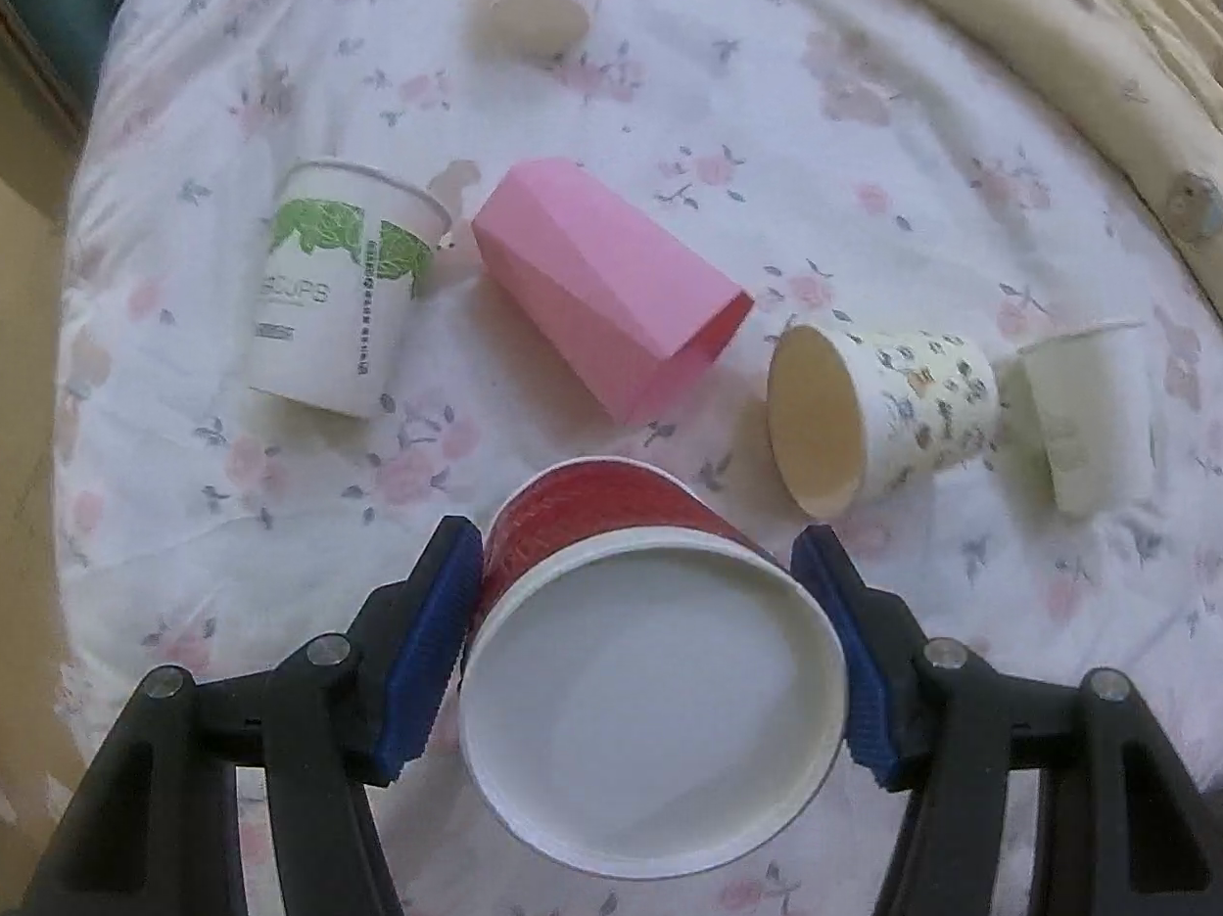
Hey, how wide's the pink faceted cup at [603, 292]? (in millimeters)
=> 55 mm.
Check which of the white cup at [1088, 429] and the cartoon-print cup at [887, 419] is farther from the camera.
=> The white cup.
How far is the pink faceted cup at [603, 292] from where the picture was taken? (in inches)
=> 7.5 in.
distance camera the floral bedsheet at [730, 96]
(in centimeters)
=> 29.5 cm.
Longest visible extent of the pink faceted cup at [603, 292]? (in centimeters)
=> 10.5 cm.
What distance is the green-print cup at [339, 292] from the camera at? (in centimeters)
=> 18.0 cm.
